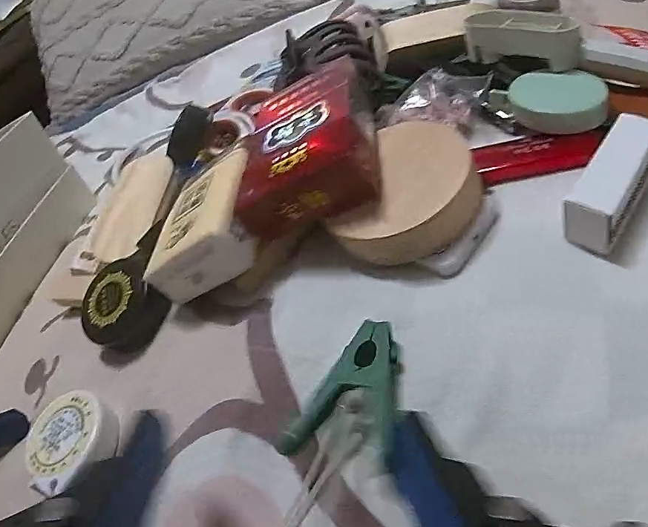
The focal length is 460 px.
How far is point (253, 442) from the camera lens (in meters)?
0.141

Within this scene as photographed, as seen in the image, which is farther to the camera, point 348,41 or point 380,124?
point 348,41

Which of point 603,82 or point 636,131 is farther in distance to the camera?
point 603,82

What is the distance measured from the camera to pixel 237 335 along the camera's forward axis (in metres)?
0.182

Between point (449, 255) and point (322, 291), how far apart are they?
5.1 centimetres

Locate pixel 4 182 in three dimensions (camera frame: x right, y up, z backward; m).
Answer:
(-0.270, 0.076, -0.321)

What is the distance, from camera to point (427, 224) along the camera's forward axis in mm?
157

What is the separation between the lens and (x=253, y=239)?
187 mm

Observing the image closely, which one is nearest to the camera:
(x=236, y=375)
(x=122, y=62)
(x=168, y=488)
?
(x=168, y=488)

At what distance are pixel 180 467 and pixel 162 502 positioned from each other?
0.015 m

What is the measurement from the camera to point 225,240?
17.7 centimetres

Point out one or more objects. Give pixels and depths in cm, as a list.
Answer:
- white small box (614, 185): 13.2 cm
- green clip (352, 385): 13.5 cm
- red box (314, 148): 17.1 cm

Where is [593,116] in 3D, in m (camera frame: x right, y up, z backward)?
(0.118, 0.066, -0.168)

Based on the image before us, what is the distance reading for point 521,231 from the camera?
0.161 m

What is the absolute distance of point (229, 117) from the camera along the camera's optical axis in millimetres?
304

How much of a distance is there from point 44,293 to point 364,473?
0.313 m

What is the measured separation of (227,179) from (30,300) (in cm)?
26.1

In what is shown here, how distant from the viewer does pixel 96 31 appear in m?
0.686
